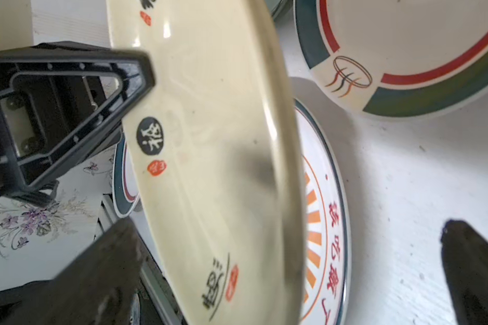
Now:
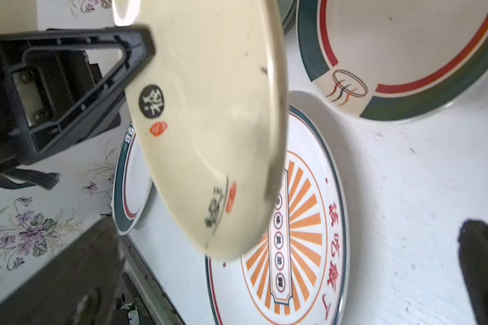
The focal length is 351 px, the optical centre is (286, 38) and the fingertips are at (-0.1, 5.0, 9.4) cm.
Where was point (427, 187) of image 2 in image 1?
[438, 190]
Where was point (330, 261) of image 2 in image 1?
[331, 264]
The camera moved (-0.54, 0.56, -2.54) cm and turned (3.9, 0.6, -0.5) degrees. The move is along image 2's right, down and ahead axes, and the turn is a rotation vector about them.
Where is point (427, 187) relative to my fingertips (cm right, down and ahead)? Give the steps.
Match in image 1: (438, 190)
Lens distortion: small
With the camera's turn undone = (438, 190) rotated by (-3.9, -0.6, 0.5) degrees = (437, 220)
Shift in y = 220 - 187 = 33 px
Pixels from centre = 220 - 38 = 182 px
Depth = (focal length × move down - pixels from centre × move ahead) / shift = (351 × 0.56 - 182 × (-2.54)) / 33 = (196.56 - (-462.28)) / 33 = 658.84 / 33 = 20.0 cm
Right of the camera ≈ 8.1 cm
Down from the camera ≈ 7.9 cm
Offset = (right, down, depth) - fingertips = (8.1, 7.9, 20.0) - (-0.1, 5.0, 9.4) = (8.2, 2.9, 10.6) cm
Would the fingertips close on that exact spot? no
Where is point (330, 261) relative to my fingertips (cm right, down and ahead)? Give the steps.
Match in image 1: (331, 264)
Lens distortion: small
With the camera's turn undone = (331, 264) rotated by (-3.9, -0.6, 0.5) degrees = (327, 299)
Shift in y = 299 - 261 = 38 px
Pixels from centre = 299 - 38 = 261 px
Depth = (focal length × move down - pixels from centre × move ahead) / shift = (351 × 0.56 - 261 × (-2.54)) / 38 = (196.56 - (-662.94)) / 38 = 859.5 / 38 = 22.6 cm
Right of the camera ≈ 2.9 cm
Down from the camera ≈ 13.5 cm
Offset = (right, down, depth) - fingertips = (2.9, 13.5, 22.6) - (-0.1, 5.0, 9.4) = (3.0, 8.5, 13.2) cm
Would the fingertips close on that exact spot? no
